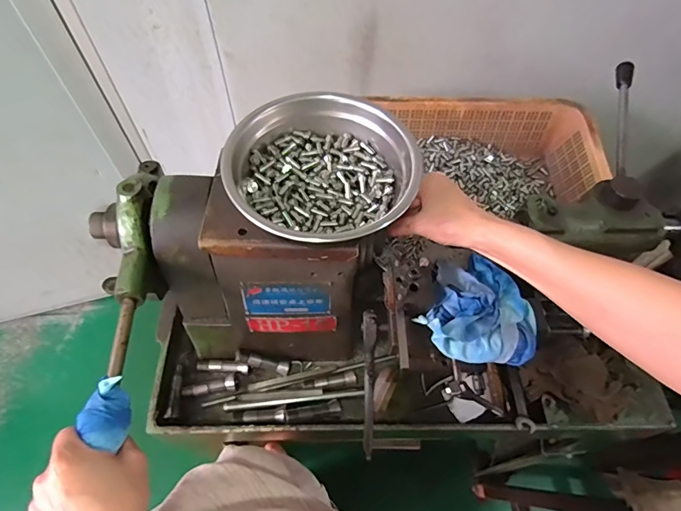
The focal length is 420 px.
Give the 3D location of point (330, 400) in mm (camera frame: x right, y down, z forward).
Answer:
(-14, 201, 586)

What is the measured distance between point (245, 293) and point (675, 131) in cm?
117.4

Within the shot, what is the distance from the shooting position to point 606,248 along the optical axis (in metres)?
0.476

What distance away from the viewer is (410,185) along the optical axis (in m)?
0.371

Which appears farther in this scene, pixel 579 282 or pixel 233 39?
pixel 233 39

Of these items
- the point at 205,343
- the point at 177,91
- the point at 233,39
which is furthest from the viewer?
the point at 177,91

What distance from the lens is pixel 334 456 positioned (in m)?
1.113

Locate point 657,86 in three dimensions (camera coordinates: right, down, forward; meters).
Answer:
(0.745, -0.396, 0.993)

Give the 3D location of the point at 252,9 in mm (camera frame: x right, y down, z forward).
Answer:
(-142, -398, 685)

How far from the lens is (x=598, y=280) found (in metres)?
0.331

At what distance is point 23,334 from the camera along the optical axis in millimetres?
1341

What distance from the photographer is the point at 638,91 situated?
3.330ft

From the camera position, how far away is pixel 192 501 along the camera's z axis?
366 mm

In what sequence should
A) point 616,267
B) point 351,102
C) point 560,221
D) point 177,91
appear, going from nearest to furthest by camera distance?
point 616,267
point 351,102
point 560,221
point 177,91

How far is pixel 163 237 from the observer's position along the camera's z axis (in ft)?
1.382

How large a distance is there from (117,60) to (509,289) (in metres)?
0.751

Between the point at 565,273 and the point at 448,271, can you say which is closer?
the point at 565,273

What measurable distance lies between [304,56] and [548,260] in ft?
1.960

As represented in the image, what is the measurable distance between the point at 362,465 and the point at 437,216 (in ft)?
3.042

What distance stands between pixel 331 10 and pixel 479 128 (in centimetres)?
32.2

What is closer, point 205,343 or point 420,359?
point 420,359

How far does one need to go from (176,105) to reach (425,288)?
67.4 centimetres

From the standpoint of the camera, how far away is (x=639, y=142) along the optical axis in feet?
3.684
